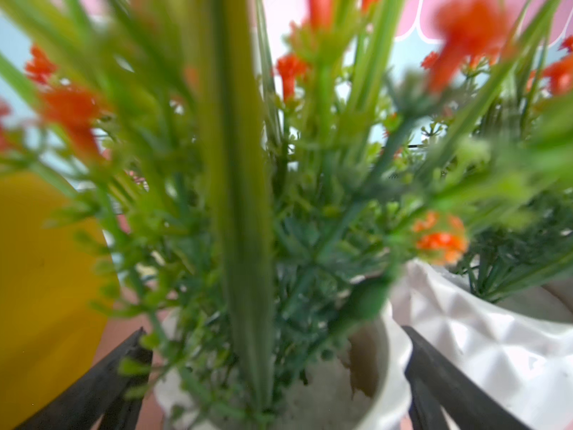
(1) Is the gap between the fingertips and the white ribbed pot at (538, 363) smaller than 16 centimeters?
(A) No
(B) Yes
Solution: (B) Yes
